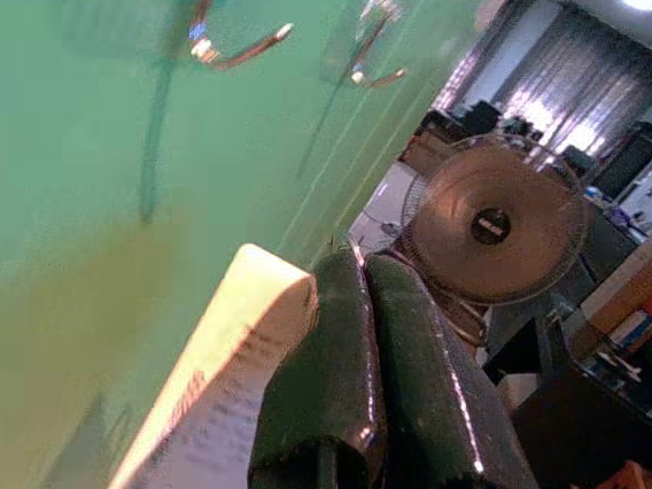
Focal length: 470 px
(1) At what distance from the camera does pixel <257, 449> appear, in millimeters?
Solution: ~63 millimeters
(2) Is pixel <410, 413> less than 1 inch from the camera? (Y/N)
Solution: N
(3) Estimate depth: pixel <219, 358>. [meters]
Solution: ~0.103 meters
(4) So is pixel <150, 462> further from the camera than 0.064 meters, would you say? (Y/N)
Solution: Y
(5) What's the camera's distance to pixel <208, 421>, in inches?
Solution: ~4.0 inches
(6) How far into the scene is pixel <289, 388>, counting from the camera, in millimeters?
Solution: ~65 millimeters
